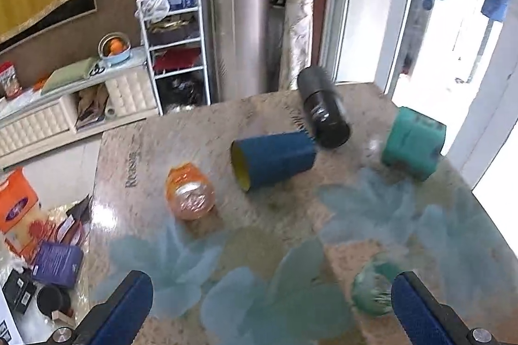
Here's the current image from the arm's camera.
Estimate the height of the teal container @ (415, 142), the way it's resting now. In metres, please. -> 0.097 m
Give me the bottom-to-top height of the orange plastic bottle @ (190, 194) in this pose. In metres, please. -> 0.063 m
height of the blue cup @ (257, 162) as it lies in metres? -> 0.074 m
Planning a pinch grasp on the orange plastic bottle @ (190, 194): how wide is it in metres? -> 0.064 m
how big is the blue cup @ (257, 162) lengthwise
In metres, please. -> 0.127 m
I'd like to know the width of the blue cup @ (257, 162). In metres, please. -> 0.069 m
